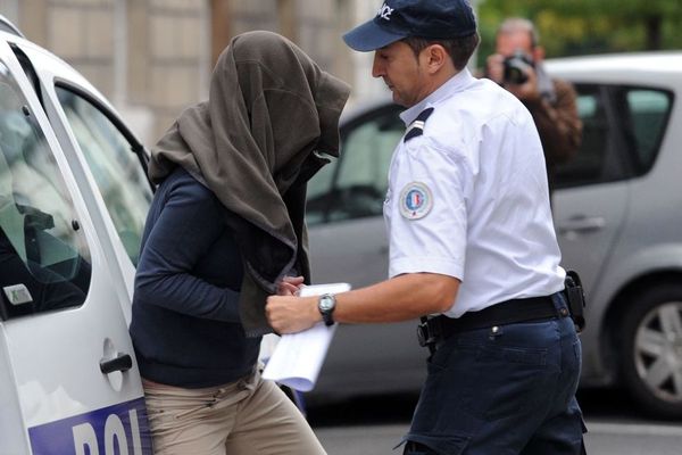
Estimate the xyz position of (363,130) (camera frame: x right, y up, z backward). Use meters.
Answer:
(0.12, 0.51, -16.89)

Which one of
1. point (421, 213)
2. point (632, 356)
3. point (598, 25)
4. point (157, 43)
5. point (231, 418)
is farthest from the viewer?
point (598, 25)

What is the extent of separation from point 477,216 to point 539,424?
583mm

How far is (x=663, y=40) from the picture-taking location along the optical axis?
218 ft

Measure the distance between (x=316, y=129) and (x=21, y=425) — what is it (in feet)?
4.96

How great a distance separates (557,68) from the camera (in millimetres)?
16859

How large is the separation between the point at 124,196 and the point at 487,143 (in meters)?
2.61

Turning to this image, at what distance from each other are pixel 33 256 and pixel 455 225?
0.95m

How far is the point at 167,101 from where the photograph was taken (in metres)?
33.6

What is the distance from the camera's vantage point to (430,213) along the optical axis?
6.85 metres

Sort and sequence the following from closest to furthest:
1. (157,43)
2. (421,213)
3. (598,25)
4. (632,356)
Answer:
(421,213) → (632,356) → (157,43) → (598,25)

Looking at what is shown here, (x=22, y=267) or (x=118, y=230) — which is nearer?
(x=22, y=267)

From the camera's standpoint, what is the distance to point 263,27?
38469mm

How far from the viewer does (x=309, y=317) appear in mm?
6934

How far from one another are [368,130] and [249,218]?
9531 millimetres

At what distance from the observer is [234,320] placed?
298 inches

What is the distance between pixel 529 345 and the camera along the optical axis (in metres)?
7.27

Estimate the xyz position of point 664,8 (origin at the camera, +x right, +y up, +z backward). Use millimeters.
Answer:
(5907, 3997, -58562)

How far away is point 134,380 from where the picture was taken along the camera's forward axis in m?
7.66

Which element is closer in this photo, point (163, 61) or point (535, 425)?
point (535, 425)

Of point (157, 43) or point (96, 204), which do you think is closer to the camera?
point (96, 204)

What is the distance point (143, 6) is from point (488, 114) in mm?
25340

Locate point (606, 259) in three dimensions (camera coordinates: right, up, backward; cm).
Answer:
(133, -16, -1612)
